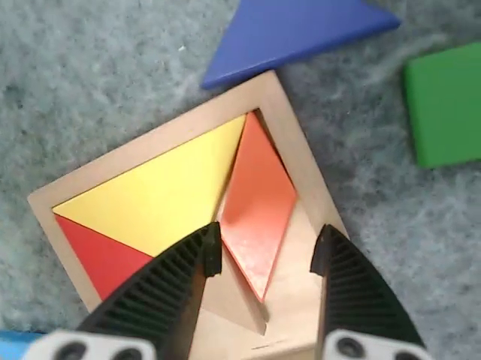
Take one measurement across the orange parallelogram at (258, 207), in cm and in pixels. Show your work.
Physical size: about 2.7 cm
Endpoints: (226, 198), (290, 216)
Apparent size = sqrt((290 - 226)^2 + (216 - 198)^2) = 66 px
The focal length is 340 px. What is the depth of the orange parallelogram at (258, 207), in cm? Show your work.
Distance = focal length * physical size / apparent size = 340 * 2.7 / 66 = 13.9 cm
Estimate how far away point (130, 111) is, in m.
0.160
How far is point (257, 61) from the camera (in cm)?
12.8
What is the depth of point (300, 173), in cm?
13.4
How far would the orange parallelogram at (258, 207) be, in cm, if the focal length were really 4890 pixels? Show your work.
Distance = focal length * physical size / apparent size = 4890 * 2.7 / 66 = 200.0 cm
